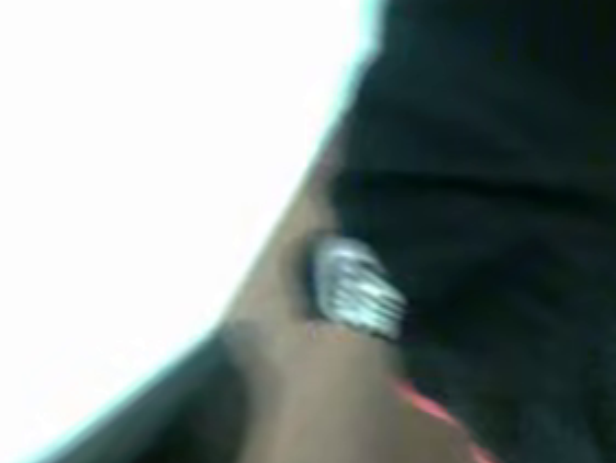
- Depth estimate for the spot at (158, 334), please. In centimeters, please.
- It's about 66.5 cm away.
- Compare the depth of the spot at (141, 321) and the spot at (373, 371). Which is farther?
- The spot at (141, 321) lies farther out.
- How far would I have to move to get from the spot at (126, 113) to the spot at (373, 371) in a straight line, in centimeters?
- About 22.9 cm.
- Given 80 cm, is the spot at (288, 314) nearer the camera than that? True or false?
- true
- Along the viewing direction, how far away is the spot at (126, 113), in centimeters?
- About 47.1 cm.
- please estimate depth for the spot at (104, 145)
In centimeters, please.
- 48.6 cm or so.
